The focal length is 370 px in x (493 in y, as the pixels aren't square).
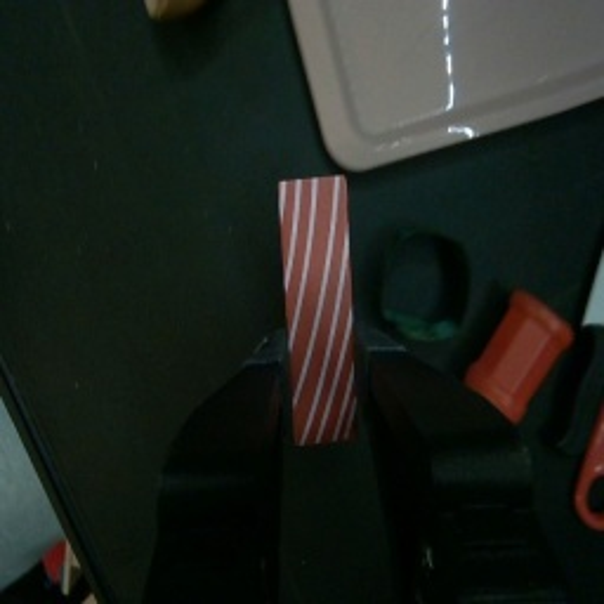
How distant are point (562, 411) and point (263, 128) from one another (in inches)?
8.13

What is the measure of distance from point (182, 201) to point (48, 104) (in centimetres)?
8.0

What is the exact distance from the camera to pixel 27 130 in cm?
19.5

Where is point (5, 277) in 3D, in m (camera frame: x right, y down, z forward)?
(-0.166, -0.010, 0.204)

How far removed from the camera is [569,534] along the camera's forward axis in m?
0.226

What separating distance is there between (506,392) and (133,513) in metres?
0.215

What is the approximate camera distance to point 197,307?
202 mm

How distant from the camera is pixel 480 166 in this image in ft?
0.635

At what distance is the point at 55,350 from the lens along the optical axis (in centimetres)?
20.8

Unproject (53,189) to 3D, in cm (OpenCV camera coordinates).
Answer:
(-13.6, -4.5, 19.8)

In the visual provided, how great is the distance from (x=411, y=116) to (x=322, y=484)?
6.37 inches

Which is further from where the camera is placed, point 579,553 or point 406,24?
point 579,553

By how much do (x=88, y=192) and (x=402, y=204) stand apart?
0.552ft

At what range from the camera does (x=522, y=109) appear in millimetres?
178

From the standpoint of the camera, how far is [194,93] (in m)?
0.190

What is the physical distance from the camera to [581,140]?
0.627ft

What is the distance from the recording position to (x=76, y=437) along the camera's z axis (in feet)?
0.700

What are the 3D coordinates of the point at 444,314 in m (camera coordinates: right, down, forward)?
(0.076, 0.006, 0.201)

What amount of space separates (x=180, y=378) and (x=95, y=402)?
0.169 feet
